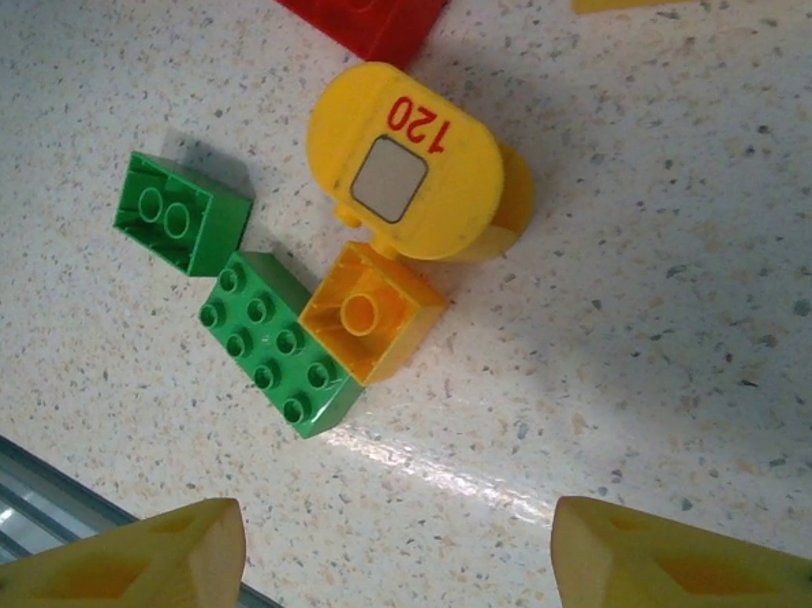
Pushed sideways the short way to the frame's border, which border does the small green brick @ 181,212 hit, left or right?
Answer:
Left.
A scanner reads this picture one horizontal line at a time, beginning with the top line. Which of the small green brick @ 181,212 or the orange brick @ 371,310 does it reach first?
Answer:
The small green brick.
If the image is turned a quarter turn clockwise, does the orange brick @ 371,310 end up higher or lower than the small green brick @ 181,212?
Answer:
Lower.
